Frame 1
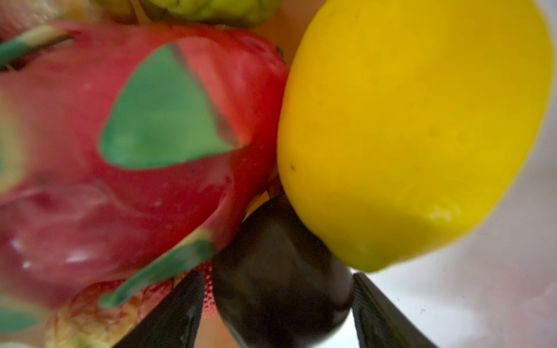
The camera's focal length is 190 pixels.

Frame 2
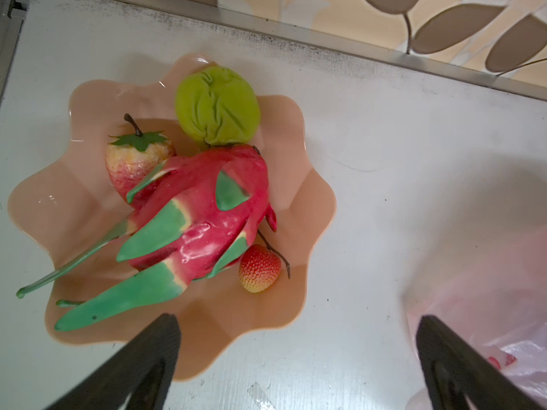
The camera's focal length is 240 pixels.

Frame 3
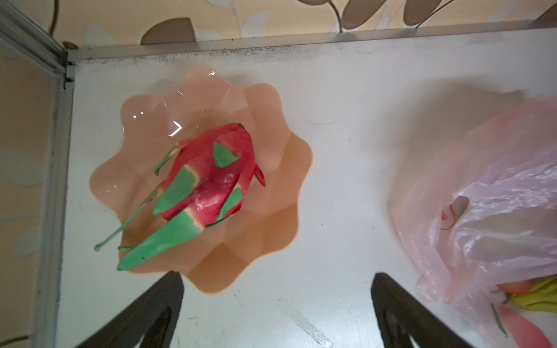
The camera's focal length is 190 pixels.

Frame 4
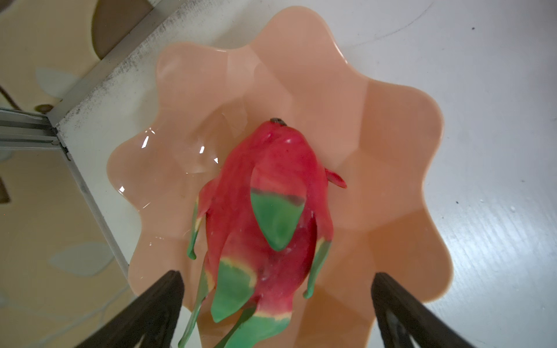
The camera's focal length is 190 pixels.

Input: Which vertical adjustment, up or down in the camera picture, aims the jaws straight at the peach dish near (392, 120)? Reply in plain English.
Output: Direction: up.
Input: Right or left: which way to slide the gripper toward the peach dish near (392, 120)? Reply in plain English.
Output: Right, judging by the image.
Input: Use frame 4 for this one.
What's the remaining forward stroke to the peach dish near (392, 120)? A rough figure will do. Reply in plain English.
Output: The peach dish near (392, 120): 7 cm.
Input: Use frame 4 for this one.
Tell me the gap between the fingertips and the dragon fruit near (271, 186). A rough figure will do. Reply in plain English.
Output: The gap is 5 cm.
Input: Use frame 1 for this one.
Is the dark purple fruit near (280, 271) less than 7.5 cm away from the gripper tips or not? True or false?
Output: true
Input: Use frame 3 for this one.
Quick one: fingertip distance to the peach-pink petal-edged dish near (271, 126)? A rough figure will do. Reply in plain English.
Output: 21 cm in a straight line.
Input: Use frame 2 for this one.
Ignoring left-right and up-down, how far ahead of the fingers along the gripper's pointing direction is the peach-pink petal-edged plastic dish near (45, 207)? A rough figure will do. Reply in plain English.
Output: 11 cm ahead.
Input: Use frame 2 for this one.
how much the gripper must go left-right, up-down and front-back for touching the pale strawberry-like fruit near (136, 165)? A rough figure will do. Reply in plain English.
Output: The pale strawberry-like fruit near (136, 165) is 13 cm left, 2 cm up and 13 cm forward.
